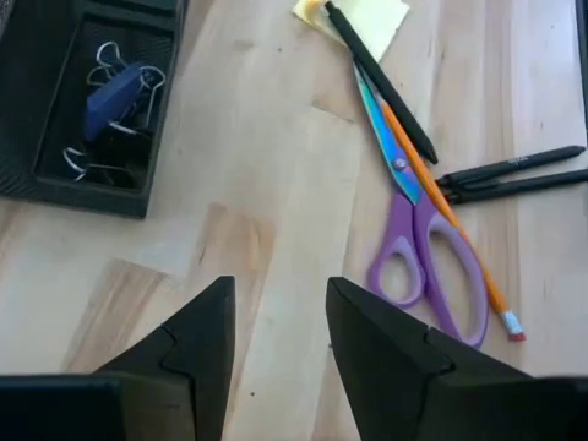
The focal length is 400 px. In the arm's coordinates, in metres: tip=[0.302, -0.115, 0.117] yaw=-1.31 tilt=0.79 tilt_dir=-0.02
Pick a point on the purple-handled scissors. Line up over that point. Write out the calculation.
Purple-handled scissors: pixel (417, 219)
Spot straight below the gripper: (209, 340)
Offset right in the picture: about 0.129 m
Offset up in the picture: about 0.077 m
Picture right, in the arm's axes = (cos(yaw), sin(yaw)) = (cos(-1.31), sin(-1.31)) = (0.258, -0.966)
Picture up, in the arm's axes = (-sin(yaw), cos(yaw)) = (0.966, 0.258)
Move = offset right * picture right + offset up * picture up = 0.129 * (0.258, -0.966) + 0.077 * (0.966, 0.258) = (0.108, -0.105) m
New position = tip + move = (0.302, -0.115) + (0.108, -0.105) = (0.410, -0.220) m
Distance to move = sqrt(0.108^2 + (-0.105)^2) = 0.151 m
Lined up before moving (within 0.02 m)? 0.151 >= 0.02, so no
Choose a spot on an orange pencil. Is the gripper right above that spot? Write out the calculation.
Orange pencil: pixel (497, 301)
Spot straight below the gripper: (209, 340)
Offset right in the picture: about 0.183 m
Offset up in the picture: about 0.028 m
Picture right, in the arm's axes = (cos(yaw), sin(yaw)) = (cos(-1.31), sin(-1.31)) = (0.258, -0.966)
Picture up, in the arm's axes = (-sin(yaw), cos(yaw)) = (0.966, 0.258)
Move = offset right * picture right + offset up * picture up = 0.183 * (0.258, -0.966) + 0.028 * (0.966, 0.258) = (0.074, -0.170) m
New position = tip + move = (0.302, -0.115) + (0.074, -0.170) = (0.376, -0.285) m
Distance to move = sqrt(0.074^2 + (-0.170)^2) = 0.185 m
Lined up (within 0.02 m)? 0.185 >= 0.02, so no
